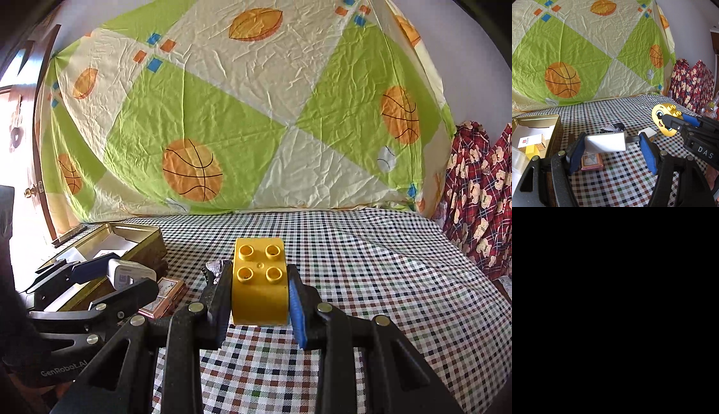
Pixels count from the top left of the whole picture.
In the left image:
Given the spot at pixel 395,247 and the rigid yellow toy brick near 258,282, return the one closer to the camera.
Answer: the rigid yellow toy brick near 258,282
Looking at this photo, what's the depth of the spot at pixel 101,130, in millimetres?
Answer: 392 millimetres
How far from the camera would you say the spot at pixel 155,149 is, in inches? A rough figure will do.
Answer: 17 inches
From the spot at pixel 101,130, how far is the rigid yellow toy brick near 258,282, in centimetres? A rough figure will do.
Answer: 61 centimetres
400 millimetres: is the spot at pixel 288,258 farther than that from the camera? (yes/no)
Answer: no
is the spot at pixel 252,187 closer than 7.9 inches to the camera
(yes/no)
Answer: no
